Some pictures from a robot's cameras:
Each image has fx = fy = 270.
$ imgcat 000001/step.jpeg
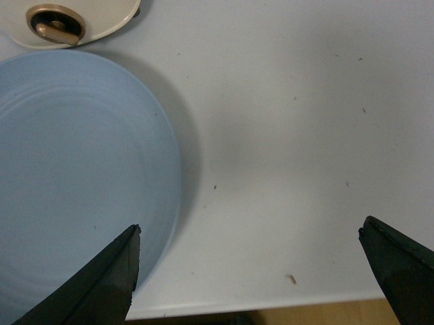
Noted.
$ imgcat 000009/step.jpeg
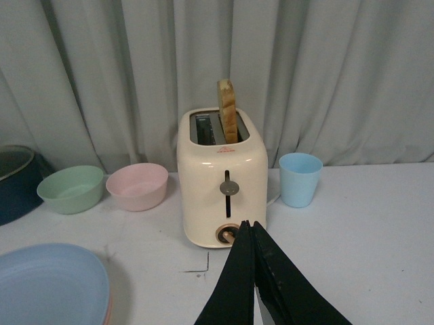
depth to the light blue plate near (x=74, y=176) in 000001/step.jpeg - 23.2 cm.
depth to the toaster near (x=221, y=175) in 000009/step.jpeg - 34.9 cm.
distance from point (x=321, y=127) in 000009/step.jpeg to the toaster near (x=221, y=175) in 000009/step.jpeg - 30.9 cm.
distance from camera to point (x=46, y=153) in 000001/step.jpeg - 23.7 cm.
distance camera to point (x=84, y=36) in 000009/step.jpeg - 46.2 cm.
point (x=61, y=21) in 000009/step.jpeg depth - 45.2 cm.
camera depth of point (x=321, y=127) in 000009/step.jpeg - 55.7 cm.
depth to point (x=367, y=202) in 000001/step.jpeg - 21.5 cm.
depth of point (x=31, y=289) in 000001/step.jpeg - 21.9 cm.
